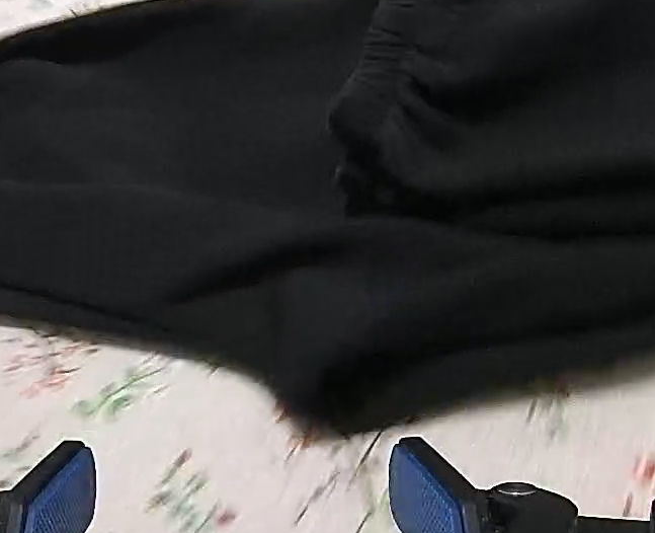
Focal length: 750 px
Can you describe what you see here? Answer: A black garment with a gathered edge lies on a pale surface with a floral print, and two blue-padded gripper fingers show at the bottom.
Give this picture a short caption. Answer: Black garment on floral fabric
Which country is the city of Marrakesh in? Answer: Marrakesh is in Morocco.
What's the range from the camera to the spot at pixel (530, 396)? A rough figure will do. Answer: 24 cm
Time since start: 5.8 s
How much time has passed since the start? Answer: 5.8 s
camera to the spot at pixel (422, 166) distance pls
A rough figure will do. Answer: 28 cm
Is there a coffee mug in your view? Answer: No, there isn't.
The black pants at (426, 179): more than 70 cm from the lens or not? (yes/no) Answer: no
